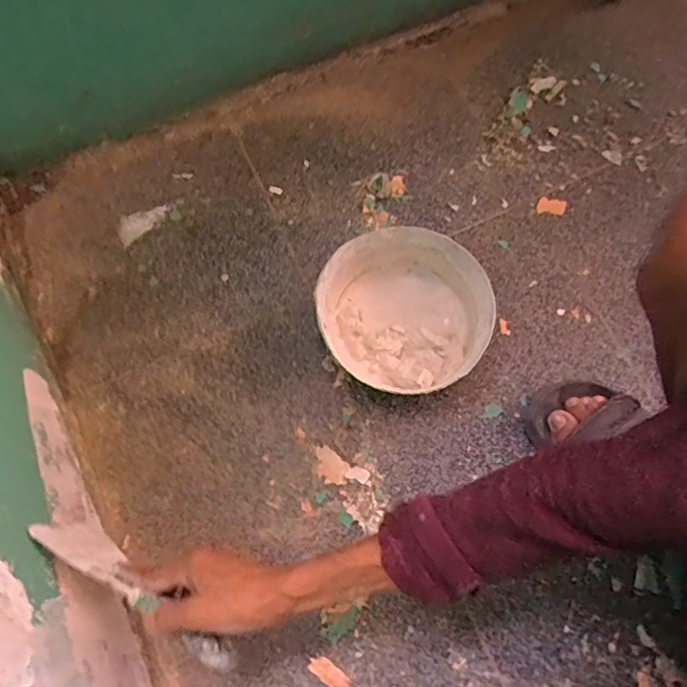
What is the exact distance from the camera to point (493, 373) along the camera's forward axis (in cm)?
61.8

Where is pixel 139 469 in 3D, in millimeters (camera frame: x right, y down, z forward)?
(-221, 138, 599)

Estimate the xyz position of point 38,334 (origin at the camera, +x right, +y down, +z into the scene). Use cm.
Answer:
(-35.1, -1.0, 64.7)

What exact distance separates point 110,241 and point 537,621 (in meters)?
0.658

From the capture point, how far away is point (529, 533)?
0.354m

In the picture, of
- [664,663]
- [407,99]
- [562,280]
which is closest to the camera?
[664,663]

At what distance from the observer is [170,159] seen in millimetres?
720

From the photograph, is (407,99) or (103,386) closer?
(103,386)

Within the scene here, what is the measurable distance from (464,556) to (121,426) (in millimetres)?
414

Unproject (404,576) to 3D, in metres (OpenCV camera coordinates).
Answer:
(0.046, 0.174, 0.391)

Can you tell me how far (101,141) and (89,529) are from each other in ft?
1.590

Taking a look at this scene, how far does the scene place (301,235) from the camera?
2.213 ft

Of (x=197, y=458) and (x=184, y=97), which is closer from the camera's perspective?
(x=197, y=458)

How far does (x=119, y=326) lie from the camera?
2.135 ft

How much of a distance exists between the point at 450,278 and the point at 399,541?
34.2 cm

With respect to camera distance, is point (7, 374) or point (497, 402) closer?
point (7, 374)

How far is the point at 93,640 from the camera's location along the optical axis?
0.467m

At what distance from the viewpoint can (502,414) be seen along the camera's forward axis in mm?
601

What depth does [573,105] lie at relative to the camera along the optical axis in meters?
0.720

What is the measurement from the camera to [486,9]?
0.763m

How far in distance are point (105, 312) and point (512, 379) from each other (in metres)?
0.488

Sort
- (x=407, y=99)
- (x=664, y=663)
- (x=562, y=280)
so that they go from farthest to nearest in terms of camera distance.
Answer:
(x=407, y=99) > (x=562, y=280) > (x=664, y=663)

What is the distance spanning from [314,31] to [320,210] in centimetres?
22.8
